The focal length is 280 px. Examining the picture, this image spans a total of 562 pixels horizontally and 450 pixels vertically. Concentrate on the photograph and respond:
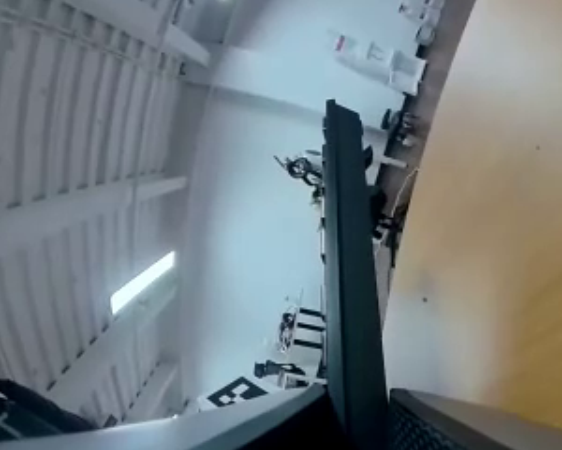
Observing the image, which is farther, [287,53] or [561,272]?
[287,53]

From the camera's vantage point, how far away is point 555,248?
0.098 meters

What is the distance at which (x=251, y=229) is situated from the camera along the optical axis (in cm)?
434.2

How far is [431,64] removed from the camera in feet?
9.474

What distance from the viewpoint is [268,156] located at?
4.086 m

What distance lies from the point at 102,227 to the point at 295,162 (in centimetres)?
228.2

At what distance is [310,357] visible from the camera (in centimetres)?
467.1

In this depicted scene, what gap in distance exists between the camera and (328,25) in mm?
3537

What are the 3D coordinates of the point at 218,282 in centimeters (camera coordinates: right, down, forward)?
(-101.7, 89.2, 461.1)

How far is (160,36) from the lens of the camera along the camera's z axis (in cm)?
255.5

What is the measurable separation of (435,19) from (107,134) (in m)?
4.122

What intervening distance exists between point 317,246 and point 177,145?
252.7 centimetres

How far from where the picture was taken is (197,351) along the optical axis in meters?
5.019

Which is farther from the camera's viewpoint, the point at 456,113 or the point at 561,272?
the point at 456,113

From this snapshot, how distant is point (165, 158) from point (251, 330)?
3011 millimetres

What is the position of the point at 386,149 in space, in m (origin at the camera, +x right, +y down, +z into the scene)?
(1.418, -1.086, 3.723)

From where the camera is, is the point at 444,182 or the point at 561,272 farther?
the point at 444,182
